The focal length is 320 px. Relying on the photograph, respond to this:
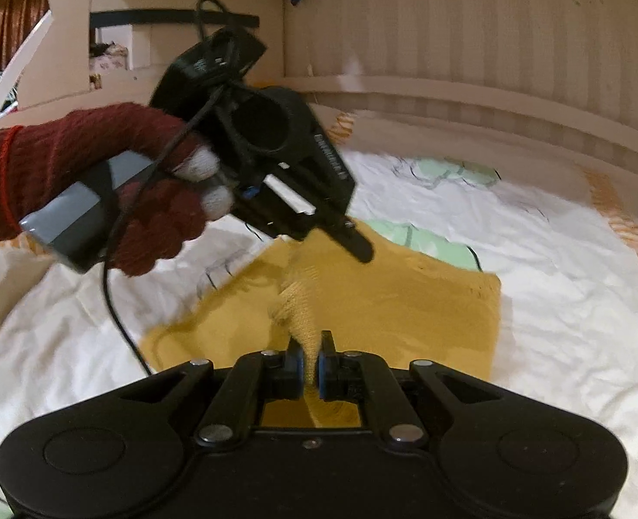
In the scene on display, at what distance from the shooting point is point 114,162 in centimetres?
13.6

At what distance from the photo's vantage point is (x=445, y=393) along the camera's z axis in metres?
0.069

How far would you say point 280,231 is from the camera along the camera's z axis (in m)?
0.243

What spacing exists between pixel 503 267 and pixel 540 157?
654mm

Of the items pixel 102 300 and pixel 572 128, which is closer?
pixel 102 300

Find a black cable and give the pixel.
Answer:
(109,302)

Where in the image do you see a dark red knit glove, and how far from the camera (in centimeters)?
(81,138), 11.9 centimeters

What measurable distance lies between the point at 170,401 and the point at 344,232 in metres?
0.166

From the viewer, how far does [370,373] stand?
8.4cm

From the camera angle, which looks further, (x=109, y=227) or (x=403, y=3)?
(x=403, y=3)

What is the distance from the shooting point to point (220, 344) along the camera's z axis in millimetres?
233

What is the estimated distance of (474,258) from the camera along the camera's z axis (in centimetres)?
33.3

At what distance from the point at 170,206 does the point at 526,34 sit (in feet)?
3.630

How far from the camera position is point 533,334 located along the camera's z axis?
234 millimetres

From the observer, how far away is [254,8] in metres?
0.966

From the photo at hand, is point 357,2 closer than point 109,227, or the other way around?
point 109,227

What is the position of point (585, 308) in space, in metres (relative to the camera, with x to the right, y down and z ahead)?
(0.282, 0.050, 0.251)

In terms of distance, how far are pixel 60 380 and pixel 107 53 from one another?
1040 millimetres

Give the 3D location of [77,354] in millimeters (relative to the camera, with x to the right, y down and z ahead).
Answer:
(-204, 80, 209)
